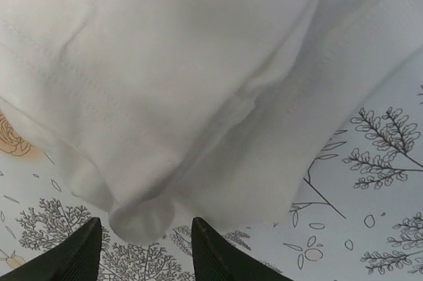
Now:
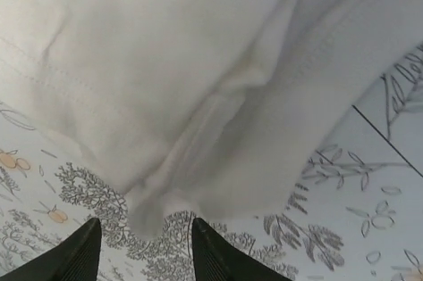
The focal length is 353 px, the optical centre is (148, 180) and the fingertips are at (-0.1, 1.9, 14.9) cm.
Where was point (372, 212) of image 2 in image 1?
[304, 246]
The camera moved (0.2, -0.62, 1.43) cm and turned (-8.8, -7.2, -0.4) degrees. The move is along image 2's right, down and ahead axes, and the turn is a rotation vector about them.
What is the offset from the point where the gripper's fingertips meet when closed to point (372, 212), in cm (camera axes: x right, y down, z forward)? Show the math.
In image 1: (304, 246)
Lens distortion: small
Corrected for the turn = (304, 246) rotated by (8.8, 7.2, 0.4) degrees = (357, 195)
Shift in y = 195 - 212 = -17 px
Pixels from centre = 195 - 180 = 15 px
Depth = (focal length × move down - pixels from centre × move ahead) / shift = (353 × (-0.62) - 15 × 1.43) / (-17) = (-218.86 - 21.45) / (-17) = -240.31 / (-17) = 14.1 cm
Right of the camera ≈ 9.1 cm
Down from the camera ≈ 1.3 cm
Offset = (right, down, depth) - fingertips = (9.1, 1.3, 14.1) - (-0.1, 1.9, 14.9) = (9.2, -0.6, -0.8) cm
Would closing now pinch that exact spot? no
